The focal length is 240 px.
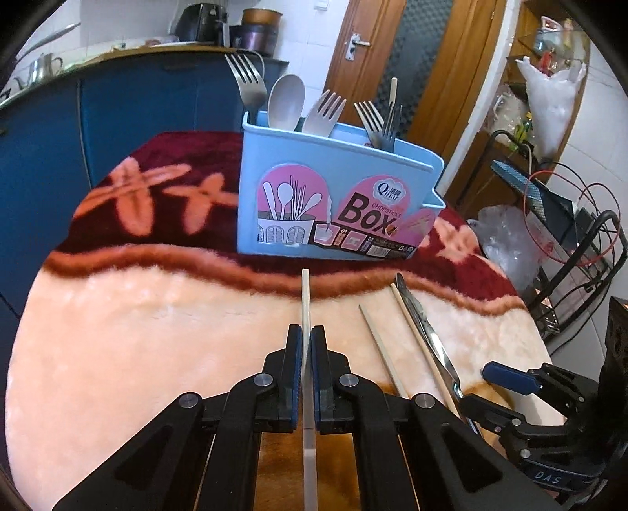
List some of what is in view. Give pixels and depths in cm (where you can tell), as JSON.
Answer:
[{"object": "blue kitchen counter", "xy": [117, 110]}, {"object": "blue utensil box", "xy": [337, 200], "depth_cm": 17.2}, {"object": "pale chopstick", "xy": [305, 302]}, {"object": "wooden door", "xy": [431, 59]}]

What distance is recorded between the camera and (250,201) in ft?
0.549

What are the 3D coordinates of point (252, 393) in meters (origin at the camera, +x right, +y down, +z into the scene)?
(-0.019, 0.041, 0.071)

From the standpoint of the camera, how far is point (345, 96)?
1.096m

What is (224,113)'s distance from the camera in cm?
86.3

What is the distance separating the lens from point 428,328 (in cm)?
18.3

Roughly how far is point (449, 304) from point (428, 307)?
0.032 meters

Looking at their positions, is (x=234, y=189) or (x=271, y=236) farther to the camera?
(x=234, y=189)

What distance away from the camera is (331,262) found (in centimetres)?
21.2

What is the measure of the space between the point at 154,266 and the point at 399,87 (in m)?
1.447

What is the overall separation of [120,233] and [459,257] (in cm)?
38.5

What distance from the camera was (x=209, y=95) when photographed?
69.9cm

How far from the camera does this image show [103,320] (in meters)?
0.121

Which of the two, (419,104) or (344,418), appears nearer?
(344,418)

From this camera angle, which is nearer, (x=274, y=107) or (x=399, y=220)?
(x=274, y=107)

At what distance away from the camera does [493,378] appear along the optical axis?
149 millimetres

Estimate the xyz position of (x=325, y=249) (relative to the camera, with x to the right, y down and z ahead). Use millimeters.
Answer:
(14, -17, 206)

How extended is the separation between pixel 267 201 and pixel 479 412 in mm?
215
